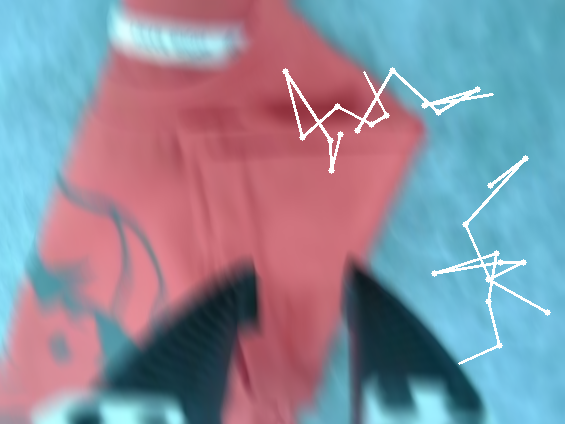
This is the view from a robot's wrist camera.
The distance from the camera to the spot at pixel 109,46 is 17cm.
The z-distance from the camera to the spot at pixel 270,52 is 15cm.
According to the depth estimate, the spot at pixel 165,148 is 17cm from the camera.
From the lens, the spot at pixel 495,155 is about 17cm away.
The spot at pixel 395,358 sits 9cm from the camera.
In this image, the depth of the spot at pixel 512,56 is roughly 16cm.
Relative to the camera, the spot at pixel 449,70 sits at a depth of 16cm.
